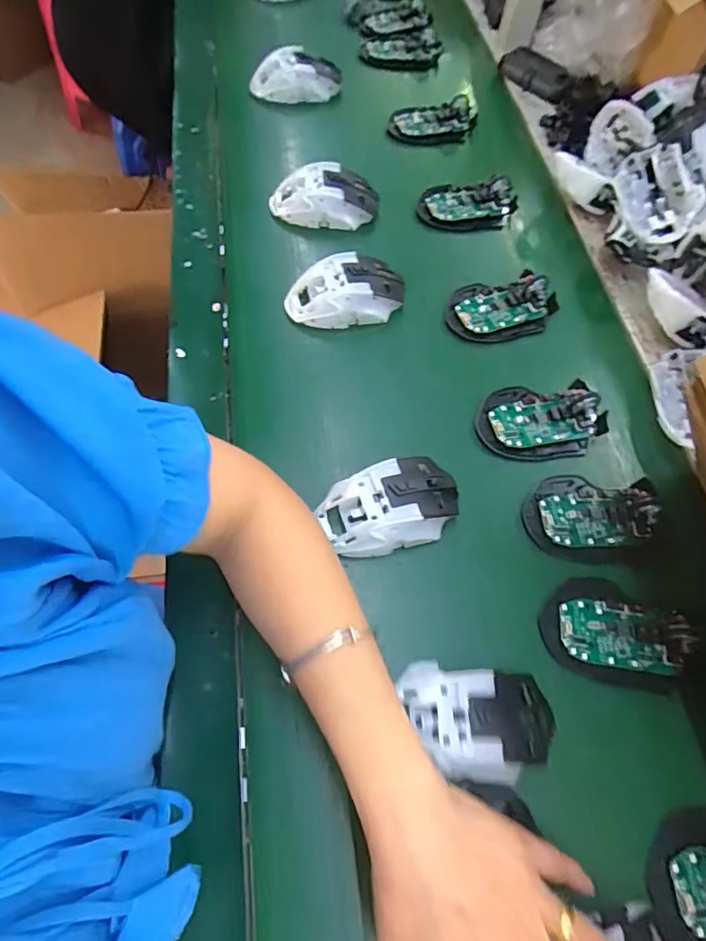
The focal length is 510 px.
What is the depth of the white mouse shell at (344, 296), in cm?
49.7
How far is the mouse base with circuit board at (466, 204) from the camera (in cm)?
57.7
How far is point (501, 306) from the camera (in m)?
0.496
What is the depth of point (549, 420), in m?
0.440
